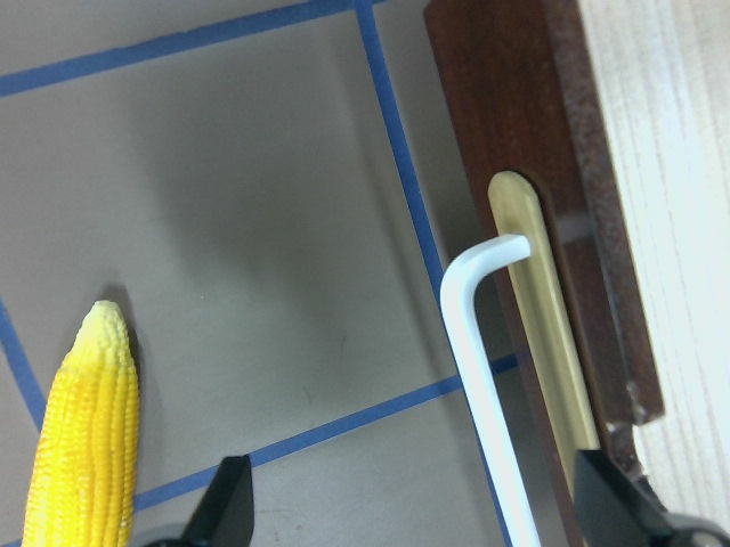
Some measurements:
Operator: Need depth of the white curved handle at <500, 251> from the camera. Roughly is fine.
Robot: About 19 centimeters.
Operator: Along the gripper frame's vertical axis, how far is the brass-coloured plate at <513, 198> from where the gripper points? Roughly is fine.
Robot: 8 centimeters up.
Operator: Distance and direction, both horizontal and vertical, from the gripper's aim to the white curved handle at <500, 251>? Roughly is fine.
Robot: 3 centimeters right; 6 centimeters up.
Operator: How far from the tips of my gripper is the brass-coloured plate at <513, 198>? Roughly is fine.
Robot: About 10 centimeters.
